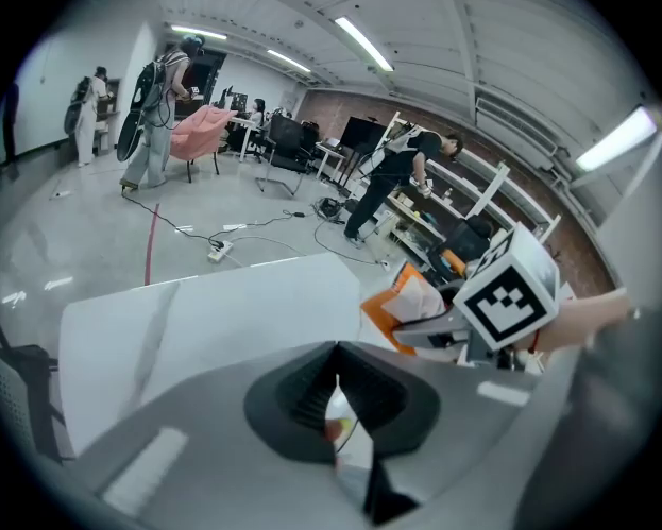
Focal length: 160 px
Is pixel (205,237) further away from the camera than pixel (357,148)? No.
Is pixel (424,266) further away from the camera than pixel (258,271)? Yes.
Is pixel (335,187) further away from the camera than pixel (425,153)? Yes.
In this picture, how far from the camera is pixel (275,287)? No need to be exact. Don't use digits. Forty-nine centimetres.
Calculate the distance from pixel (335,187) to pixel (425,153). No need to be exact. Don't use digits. Two hundred seventy-eight centimetres.
